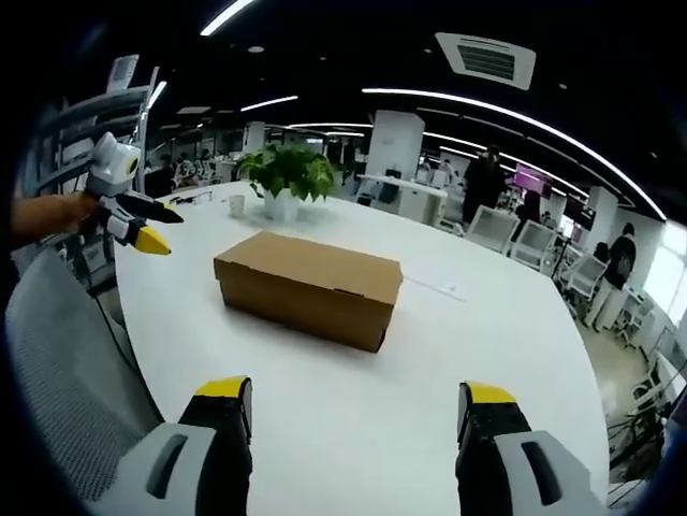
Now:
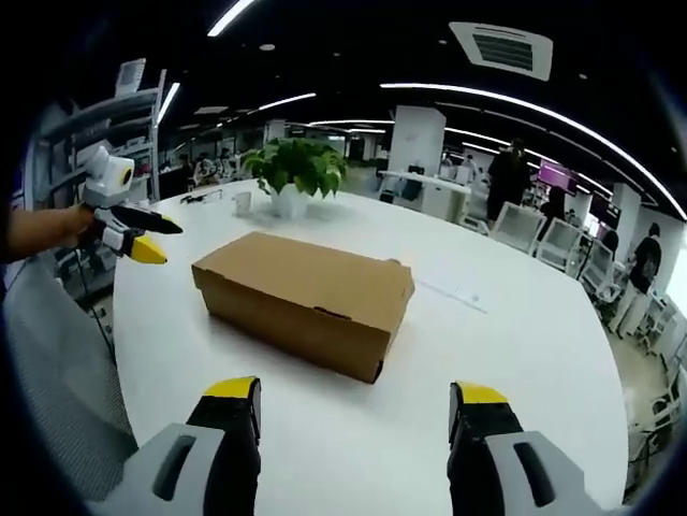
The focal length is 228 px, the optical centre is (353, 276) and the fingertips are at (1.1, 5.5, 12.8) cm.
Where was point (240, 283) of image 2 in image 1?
[268, 272]
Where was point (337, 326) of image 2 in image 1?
[350, 304]
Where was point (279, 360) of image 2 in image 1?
[297, 339]
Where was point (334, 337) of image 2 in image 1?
[347, 313]
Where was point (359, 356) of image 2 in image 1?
[365, 329]
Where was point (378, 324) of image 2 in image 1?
[384, 299]
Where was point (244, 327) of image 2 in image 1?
[262, 314]
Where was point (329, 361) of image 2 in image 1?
[338, 336]
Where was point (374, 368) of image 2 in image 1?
[378, 337]
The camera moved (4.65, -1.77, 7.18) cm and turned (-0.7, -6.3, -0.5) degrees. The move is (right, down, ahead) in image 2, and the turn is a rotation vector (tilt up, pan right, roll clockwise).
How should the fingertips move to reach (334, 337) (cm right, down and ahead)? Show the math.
Same point in image 1: (347, 313)
Lens distortion: small
Corrected for the turn = (347, 313) rotated by (0.7, 6.3, 0.5) degrees = (372, 310)
Shift in x = 372 − 334 = 38 px
Pixels from centre = 372 − 353 = 19 px
Depth = (focal length × move right − pixels from centre × move ahead) / shift = (228 × 4.65 − 19 × 7.18) / 38 = (1060.2 − 136.42) / 38 = 923.78 / 38 = 24.3 cm
Right of the camera = (x − centre x) × depth / focal length = (334 − 353) × 24.3 / 228 = -2.0 cm
Down from the camera = (y − centre y) × depth / focal length = (337 − 276) × 24.3 / 228 = 6.5 cm
From the fingertips = (right, down, depth) − fingertips = (-2.0, 6.5, 24.3) − (1.1, 5.5, 12.8) = (-3.1, 1.0, 11.5) cm
Between the fingers? no
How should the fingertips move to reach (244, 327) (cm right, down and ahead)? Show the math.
Same point in image 1: (262, 314)
Lens distortion: too large to triangulate
Depth by eye ≈ 30.2 cm
Right of the camera ≈ -16.2 cm
Down from the camera ≈ 7.5 cm
From the fingertips = (right, down, depth) − fingertips = (-16.2, 7.5, 30.2) − (1.1, 5.5, 12.8) = (-17.3, 2.0, 17.4) cm
Between the fingers? no
